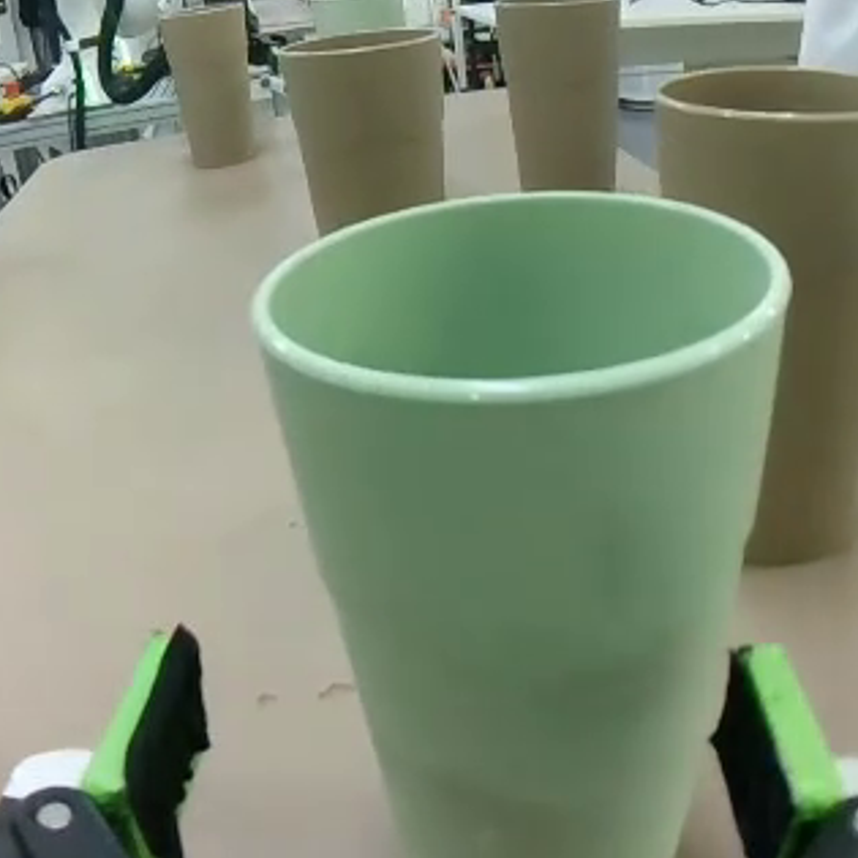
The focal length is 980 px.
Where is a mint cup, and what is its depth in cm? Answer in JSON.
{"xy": [453, 399], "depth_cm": 12.5}
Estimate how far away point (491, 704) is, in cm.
15.3
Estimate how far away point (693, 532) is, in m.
0.140
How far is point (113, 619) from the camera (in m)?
0.343
